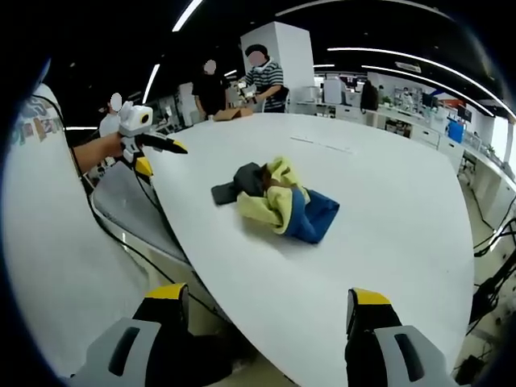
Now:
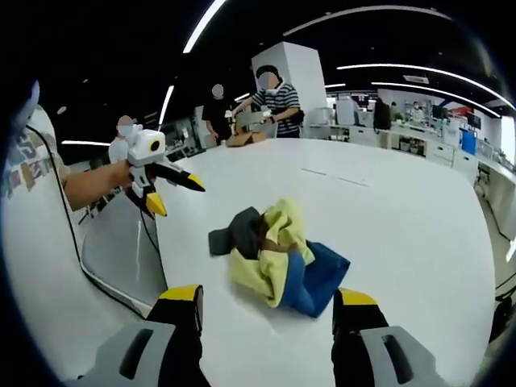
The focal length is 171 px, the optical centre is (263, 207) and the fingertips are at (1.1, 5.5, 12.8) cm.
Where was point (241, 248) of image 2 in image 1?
[248, 191]
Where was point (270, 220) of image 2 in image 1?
[272, 168]
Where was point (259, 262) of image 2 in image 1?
[266, 198]
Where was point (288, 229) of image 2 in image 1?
[286, 176]
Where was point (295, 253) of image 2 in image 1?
[296, 190]
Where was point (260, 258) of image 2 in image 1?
[268, 194]
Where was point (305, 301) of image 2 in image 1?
[309, 229]
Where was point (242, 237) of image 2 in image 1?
[247, 182]
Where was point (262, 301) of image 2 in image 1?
[269, 231]
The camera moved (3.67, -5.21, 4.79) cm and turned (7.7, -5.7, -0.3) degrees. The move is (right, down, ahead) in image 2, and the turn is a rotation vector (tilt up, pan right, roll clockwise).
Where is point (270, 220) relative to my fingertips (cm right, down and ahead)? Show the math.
Same point in image 1: (272, 168)
Lens distortion: small
With the camera's turn undone = (272, 168) rotated by (-7.7, 5.7, 0.3) degrees = (289, 191)
Disparity in y = 191 - 220 = -29 px
Pixels from centre = 191 - 207 = -16 px
Depth = (focal length · move down - pixels from centre · move ahead) / disparity = (171 · (-5.21) - (-16) · 4.79) / (-29) = (-890.91 - (-76.64)) / (-29) = -814.27 / (-29) = 28.1 cm
Right of the camera = (x - centre x) · depth / focal length = (270 - 263) · 28.1 / 171 = 1.2 cm
Down from the camera = (y - centre y) · depth / focal length = (220 - 207) · 28.1 / 171 = 2.1 cm
Offset = (right, down, depth) - fingertips = (1.2, 2.1, 28.1) - (1.1, 5.5, 12.8) = (0.1, -3.4, 15.3) cm
Between the fingers? no
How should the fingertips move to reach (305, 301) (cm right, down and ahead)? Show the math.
Same point in image 1: (309, 229)
Lens distortion: too large to triangulate
Estimated depth ≈ 18.2 cm
Right of the camera ≈ 5.1 cm
Down from the camera ≈ 11.6 cm
Offset = (right, down, depth) - fingertips = (5.1, 11.6, 18.2) - (1.1, 5.5, 12.8) = (4.0, 6.1, 5.4) cm
Between the fingers? no
